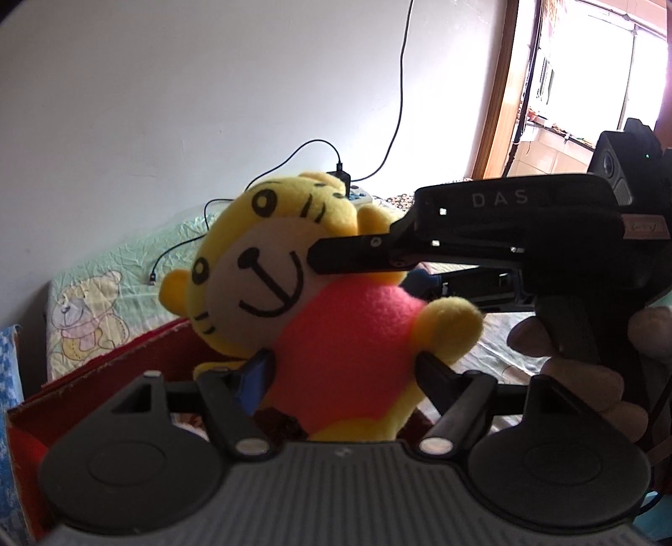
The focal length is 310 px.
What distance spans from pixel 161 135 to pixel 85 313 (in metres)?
0.344

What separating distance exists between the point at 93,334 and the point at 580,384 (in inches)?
20.50

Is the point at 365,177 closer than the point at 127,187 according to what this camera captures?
No

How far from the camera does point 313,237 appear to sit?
0.503 ft

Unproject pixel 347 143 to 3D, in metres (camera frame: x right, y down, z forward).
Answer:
(0.003, -0.372, 0.802)

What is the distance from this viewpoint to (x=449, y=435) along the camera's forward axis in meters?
0.064

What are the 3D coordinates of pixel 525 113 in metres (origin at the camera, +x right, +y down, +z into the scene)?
(0.993, -0.919, 1.349)

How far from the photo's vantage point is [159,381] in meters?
0.083

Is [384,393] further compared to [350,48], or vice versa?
[350,48]

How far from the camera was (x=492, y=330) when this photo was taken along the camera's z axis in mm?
432

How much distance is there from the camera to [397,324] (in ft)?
0.462

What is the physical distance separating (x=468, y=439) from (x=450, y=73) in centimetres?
121.5

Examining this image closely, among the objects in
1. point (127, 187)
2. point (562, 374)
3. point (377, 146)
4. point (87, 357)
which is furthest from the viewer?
point (377, 146)

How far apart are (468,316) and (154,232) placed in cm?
62.7

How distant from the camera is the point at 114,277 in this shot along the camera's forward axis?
434mm

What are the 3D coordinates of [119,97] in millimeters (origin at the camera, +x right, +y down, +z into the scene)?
(-390, -313, 362)

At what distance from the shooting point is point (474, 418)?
0.071 meters

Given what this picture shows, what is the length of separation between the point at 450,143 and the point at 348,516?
1.328m

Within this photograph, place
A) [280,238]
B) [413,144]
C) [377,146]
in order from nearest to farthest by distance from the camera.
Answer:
1. [280,238]
2. [377,146]
3. [413,144]

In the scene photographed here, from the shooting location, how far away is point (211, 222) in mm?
596

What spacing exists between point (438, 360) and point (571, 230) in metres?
0.072

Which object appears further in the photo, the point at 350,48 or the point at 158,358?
the point at 350,48

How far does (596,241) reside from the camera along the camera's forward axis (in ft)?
0.277
